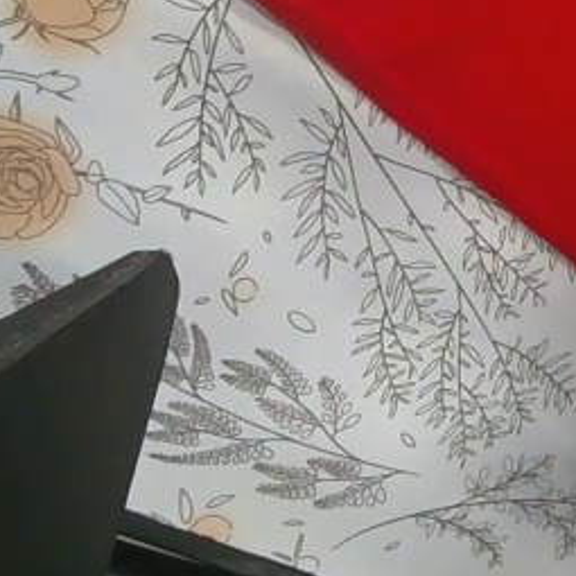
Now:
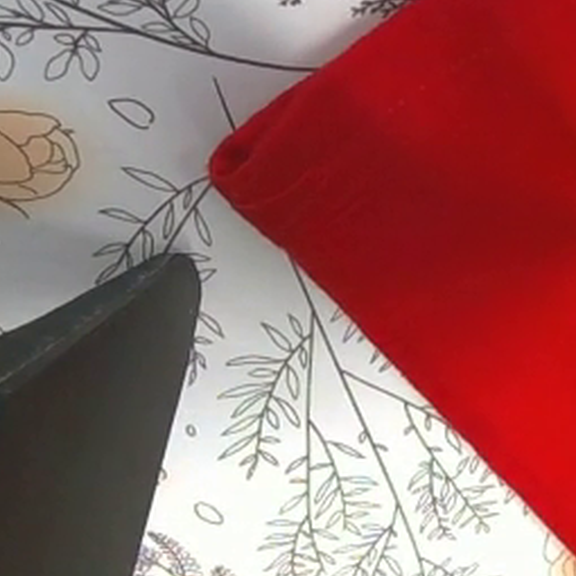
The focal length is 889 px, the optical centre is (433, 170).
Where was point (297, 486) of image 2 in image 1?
[368, 281]
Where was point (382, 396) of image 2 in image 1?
[416, 175]
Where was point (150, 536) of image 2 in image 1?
[257, 357]
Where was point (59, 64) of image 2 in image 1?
out of view
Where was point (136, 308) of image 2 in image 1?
on the gripper
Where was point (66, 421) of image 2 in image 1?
on the gripper
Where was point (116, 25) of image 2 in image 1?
out of view
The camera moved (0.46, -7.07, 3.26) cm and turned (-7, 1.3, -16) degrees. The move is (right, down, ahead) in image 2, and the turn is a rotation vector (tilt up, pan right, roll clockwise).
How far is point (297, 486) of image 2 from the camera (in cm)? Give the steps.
Match in image 1: (368, 281)
Lens distortion: small
With the camera's turn undone = (368, 281) rotated by (7, -1.3, 16) degrees = (335, 148)
Disparity in y = 148 − 486 = -338 px
Pixels from centre = 148 − 170 = -22 px
Depth = (focal length × move down − pixels from centre × move ahead) / disparity = (889 × (-7.07) − (-22) × 3.26) / (-338) = (-6285.23 − (-71.72)) / (-338) = -6213.51 / (-338) = 18.4 cm
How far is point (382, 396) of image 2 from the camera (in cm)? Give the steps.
Match in image 1: (416, 175)
Lens distortion: small
With the camera's turn undone = (416, 175) rotated by (7, -1.3, 16) degrees = (410, 60)
Disparity in y = 60 − 396 = -336 px
Pixels from centre = 60 − 170 = -110 px
Depth = (focal length × move down − pixels from centre × move ahead) / disparity = (889 × (-7.07) − (-110) × 3.26) / (-336) = (-6285.23 − (-358.6)) / (-336) = -5926.63 / (-336) = 17.6 cm
